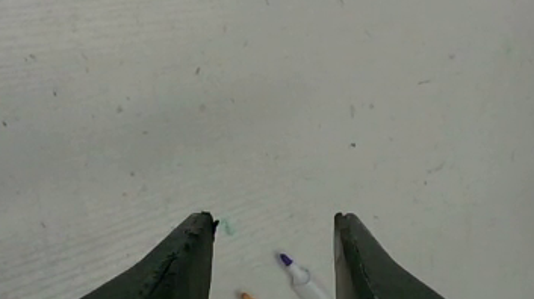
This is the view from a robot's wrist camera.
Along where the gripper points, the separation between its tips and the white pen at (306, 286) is 7.4 cm.
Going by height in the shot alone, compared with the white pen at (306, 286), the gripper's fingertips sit higher.
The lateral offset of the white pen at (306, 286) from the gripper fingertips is 0.5 cm right.
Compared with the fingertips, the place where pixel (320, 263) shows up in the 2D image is lower.
